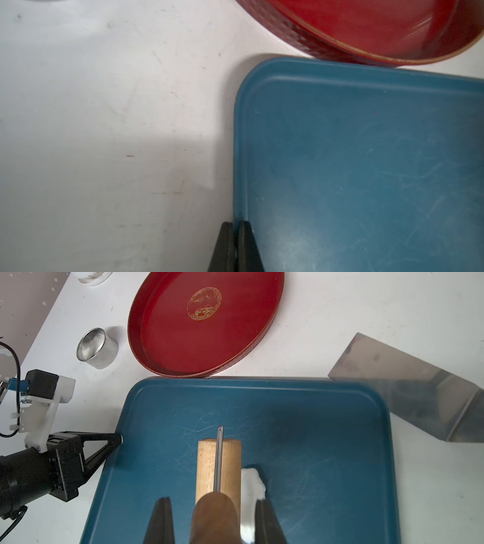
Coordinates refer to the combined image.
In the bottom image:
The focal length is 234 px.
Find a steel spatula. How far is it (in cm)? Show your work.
Position in the image: (440, 397)
Endpoints: (435, 438), (459, 377)
Apparent size = sqrt((459 - 435)^2 + (438 - 377)^2) = 66 px
Physical size ≈ 7.1 cm
Distance from the camera = focal length * physical size / apparent size = 234 * 7.1 / 66 = 25.2 cm
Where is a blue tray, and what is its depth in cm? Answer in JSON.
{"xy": [331, 462], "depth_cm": 26.7}
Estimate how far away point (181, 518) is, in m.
0.30
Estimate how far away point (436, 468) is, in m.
0.24
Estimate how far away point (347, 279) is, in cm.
35.5
